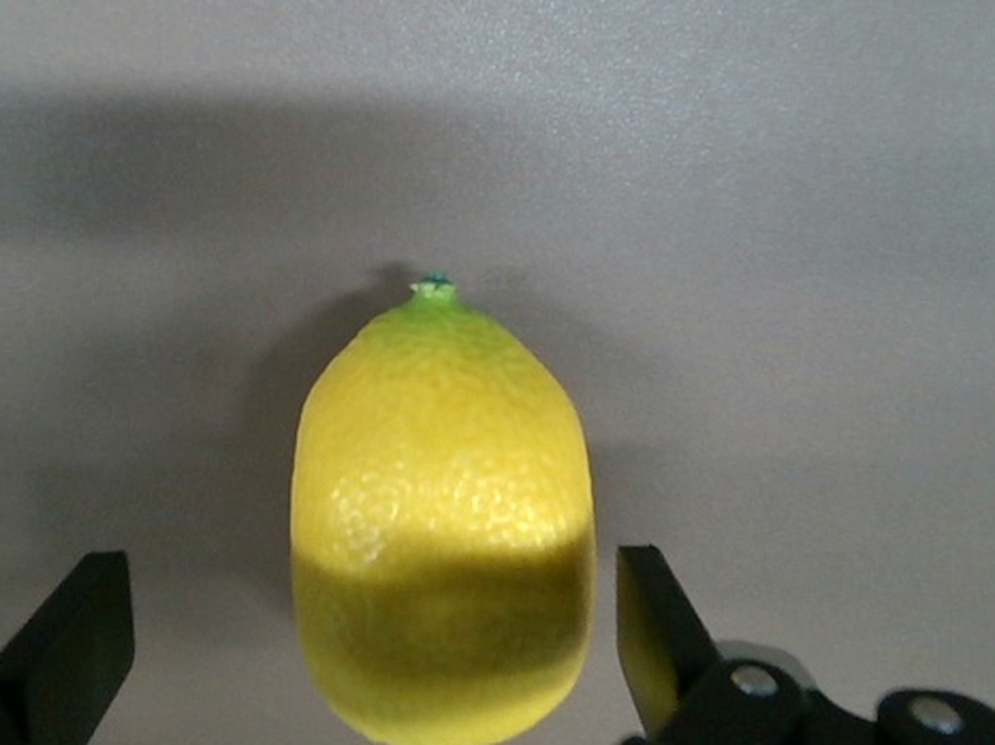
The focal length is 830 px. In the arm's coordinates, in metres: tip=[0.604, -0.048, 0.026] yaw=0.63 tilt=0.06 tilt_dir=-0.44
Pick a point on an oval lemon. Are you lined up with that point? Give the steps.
Oval lemon: pixel (443, 526)
Going straight down, the gripper lands at: (375, 560)
Gap right in the picture ≈ 0.012 m
Gap up in the picture ≈ 0.022 m
Picture right, in the arm's axes = (cos(yaw), sin(yaw)) = (cos(0.63), sin(0.63)) = (0.808, 0.589)
Picture up, in the arm's axes = (-sin(yaw), cos(yaw)) = (-0.589, 0.808)
Move = gap right * picture right + gap up * picture up = 0.012 * (0.808, 0.589) + 0.022 * (-0.589, 0.808) = (-0.003, 0.025) m
Goal = tip + move = (0.604, -0.048) + (-0.003, 0.025) = (0.601, -0.023) m
Length of the move = sqrt((-0.003)^2 + 0.025^2) = 0.025 m
Lined up (within 0.02 m)? 0.025 >= 0.02, so no
